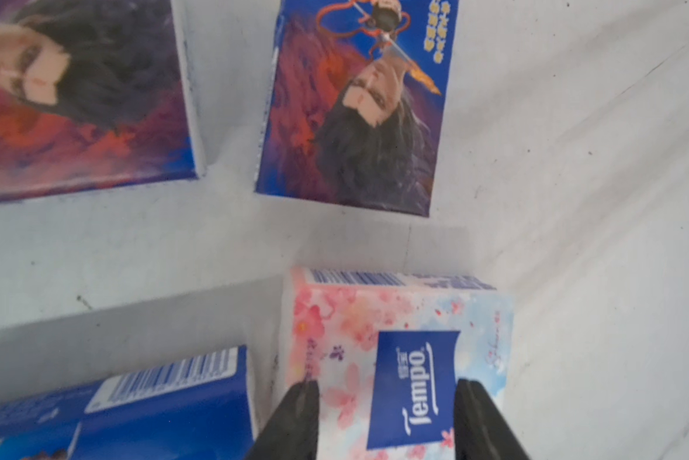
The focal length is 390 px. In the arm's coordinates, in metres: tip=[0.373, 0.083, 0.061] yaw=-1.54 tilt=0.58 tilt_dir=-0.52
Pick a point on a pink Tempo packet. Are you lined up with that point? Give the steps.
Pink Tempo packet: pixel (387, 309)
Going straight down, the gripper lands at: (371, 374)
Gap right in the picture: about 0.004 m
Gap up in the picture: about 0.016 m
Picture right, in the arm's axes = (cos(yaw), sin(yaw)) = (cos(-1.54), sin(-1.54)) = (0.031, -1.000)
Picture up, in the arm's axes = (-sin(yaw), cos(yaw)) = (1.000, 0.031)
Move = gap right * picture right + gap up * picture up = 0.004 * (0.031, -1.000) + 0.016 * (1.000, 0.031) = (0.016, -0.004) m
Target = tip + move = (0.373, 0.083) + (0.016, -0.004) = (0.389, 0.079) m
Length of the move = sqrt(0.016^2 + (-0.004)^2) = 0.016 m
Lined up (within 0.02 m)? 0.016 < 0.02, so yes
